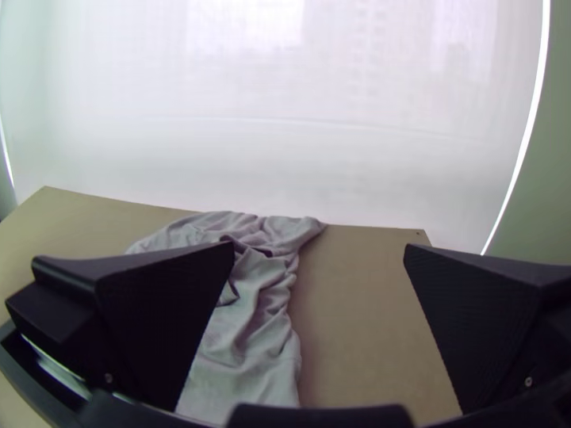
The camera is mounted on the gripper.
Q1. Pixel (277, 299) or pixel (192, 119): which one is nearer the camera?
A1. Should be pixel (277, 299).

Q2. The t-shirt at (254, 349) or pixel (257, 98): which one is nearer the camera?
A2. Should be the t-shirt at (254, 349).

Q3. Pixel (358, 336) or pixel (319, 186): which one is nearer the camera?
A3. Should be pixel (358, 336).

Q4. Report the point-to-point distance between the t-shirt at (254, 349) and pixel (257, 98). Roughly is fine.
A4. About 45cm apart.

Q5. Say the depth of pixel (529, 150). Roughly is fine.
A5. Around 47cm.

